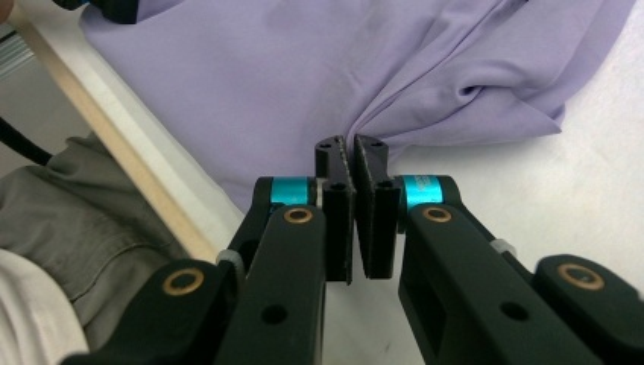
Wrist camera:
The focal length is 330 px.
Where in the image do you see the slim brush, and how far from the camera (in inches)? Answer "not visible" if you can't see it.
not visible
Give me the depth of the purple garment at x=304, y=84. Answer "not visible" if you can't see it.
5.0 in
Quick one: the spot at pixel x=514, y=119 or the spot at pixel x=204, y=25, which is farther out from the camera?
the spot at pixel x=204, y=25
